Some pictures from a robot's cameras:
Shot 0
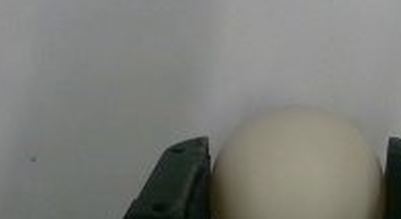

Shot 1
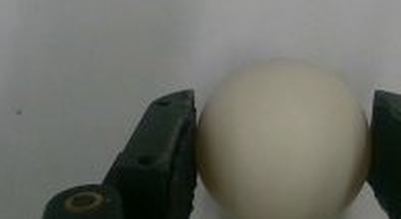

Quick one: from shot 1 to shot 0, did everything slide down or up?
down
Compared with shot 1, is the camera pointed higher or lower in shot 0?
higher
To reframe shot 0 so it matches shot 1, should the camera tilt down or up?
down
